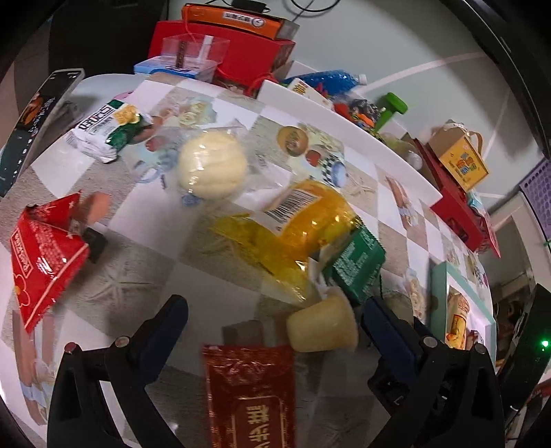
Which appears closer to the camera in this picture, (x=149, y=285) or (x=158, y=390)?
(x=158, y=390)

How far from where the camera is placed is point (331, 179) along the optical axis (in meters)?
0.236

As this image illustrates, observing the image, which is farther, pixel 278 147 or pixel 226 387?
pixel 278 147

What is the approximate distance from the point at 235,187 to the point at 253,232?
0.050 m

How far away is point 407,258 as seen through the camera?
0.238 m

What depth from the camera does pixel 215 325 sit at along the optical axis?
0.123 m

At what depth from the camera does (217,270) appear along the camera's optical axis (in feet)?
0.461

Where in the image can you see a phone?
[31,117]

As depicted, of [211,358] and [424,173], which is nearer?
[211,358]

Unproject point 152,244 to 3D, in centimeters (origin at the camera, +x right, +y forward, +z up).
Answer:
(-8.5, 12.9, -0.5)

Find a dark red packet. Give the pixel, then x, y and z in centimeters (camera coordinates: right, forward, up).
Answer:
(248, 396), at (-1.6, 10.0, -9.5)

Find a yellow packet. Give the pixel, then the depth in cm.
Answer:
(310,221), 13.8 cm

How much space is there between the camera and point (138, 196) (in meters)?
0.140

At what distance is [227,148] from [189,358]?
147 mm

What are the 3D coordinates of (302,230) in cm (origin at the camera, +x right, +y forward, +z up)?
(1.8, 13.2, 0.4)

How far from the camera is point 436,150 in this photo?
46.9 centimetres

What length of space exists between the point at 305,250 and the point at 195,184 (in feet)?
0.295

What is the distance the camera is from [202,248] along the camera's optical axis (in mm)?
144

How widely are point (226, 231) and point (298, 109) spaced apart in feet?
0.825

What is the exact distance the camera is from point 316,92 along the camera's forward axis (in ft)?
1.202

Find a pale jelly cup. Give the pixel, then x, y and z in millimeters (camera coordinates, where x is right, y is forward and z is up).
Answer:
(324, 327), at (30, 118, -55)
